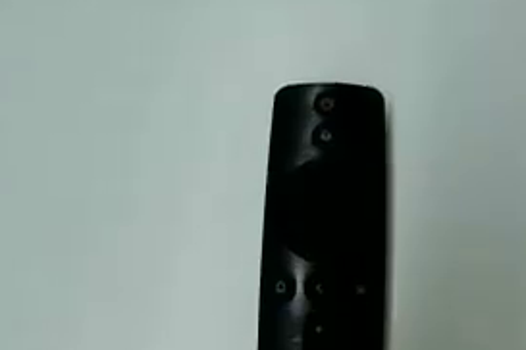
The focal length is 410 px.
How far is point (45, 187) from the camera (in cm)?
14.6
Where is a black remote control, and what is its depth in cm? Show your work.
Location: (324, 233)
Opposite edges: (260, 312), (384, 315)
Span in pixels = √((384 - 260)² + (315 - 312)²) = 124 px
True span ≈ 3.6 cm
Depth = focal length · true span / span in pixels = 410 · 3.6 / 124 = 11.9 cm
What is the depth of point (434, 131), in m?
0.14
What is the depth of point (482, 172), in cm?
13.9
